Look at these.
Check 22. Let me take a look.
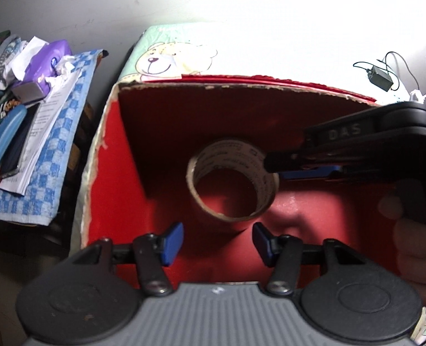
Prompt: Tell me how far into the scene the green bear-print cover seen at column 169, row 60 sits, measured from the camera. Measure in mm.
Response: 347 mm.

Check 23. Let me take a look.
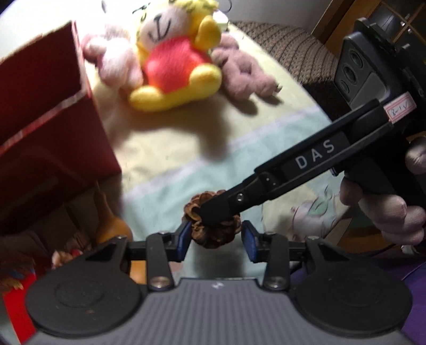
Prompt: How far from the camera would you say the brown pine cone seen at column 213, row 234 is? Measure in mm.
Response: 145 mm.

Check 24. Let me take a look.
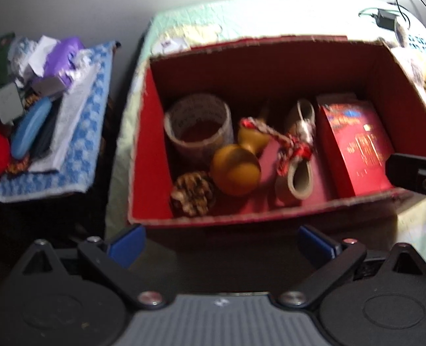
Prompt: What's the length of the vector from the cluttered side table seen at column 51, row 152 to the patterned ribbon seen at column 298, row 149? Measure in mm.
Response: 436 mm.

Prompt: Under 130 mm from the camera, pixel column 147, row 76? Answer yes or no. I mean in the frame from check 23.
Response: No.

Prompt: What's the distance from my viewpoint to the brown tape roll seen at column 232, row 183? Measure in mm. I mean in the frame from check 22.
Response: 244 mm.

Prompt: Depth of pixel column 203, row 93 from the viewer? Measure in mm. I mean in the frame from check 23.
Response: 226 mm.

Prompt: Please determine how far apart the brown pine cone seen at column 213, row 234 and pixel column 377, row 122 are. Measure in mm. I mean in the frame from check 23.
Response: 133 mm.

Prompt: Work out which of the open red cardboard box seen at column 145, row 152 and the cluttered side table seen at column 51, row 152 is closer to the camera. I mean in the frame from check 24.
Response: The open red cardboard box.

